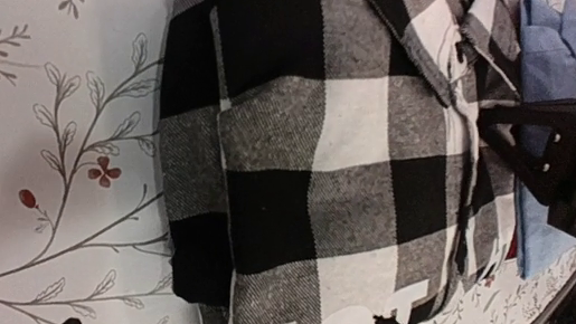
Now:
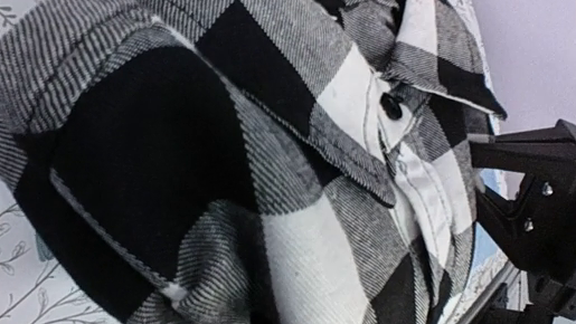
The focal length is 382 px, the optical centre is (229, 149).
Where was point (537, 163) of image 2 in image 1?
moved
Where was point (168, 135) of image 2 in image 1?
moved
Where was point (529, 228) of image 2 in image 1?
moved
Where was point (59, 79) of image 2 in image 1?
moved
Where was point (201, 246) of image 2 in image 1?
moved
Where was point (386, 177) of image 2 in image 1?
moved
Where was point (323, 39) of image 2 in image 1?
moved
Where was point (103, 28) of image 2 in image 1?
moved
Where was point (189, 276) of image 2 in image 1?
moved
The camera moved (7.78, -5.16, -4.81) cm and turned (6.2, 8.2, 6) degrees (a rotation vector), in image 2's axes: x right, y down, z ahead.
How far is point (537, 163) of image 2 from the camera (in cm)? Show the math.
In image 1: it moved, so can't triangulate
Depth ≈ 13.0 cm
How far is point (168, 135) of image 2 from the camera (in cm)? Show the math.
In image 1: it moved, so can't triangulate
Depth ≈ 6.9 cm
